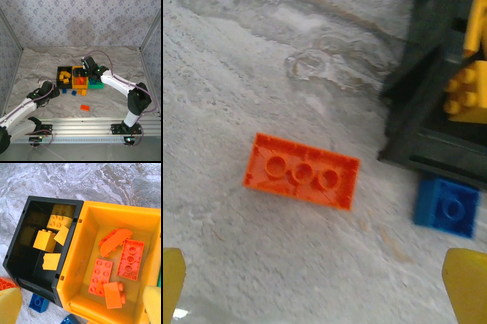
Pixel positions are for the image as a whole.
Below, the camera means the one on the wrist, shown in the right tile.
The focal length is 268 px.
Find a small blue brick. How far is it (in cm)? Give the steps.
Location: (447, 207)
Opposite edges: (440, 230), (453, 181)
Size in pixels = √((453 - 440)² + (230 - 181)²) = 51 px
Physical size ≈ 3.2 cm
Depth = focal length · physical size / size in pixels = 268 · 3.2 / 51 = 16.8 cm
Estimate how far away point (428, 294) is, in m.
0.179
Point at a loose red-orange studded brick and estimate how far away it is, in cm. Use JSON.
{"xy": [301, 179], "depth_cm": 15.7}
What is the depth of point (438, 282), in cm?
18.2
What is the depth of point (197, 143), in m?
0.168
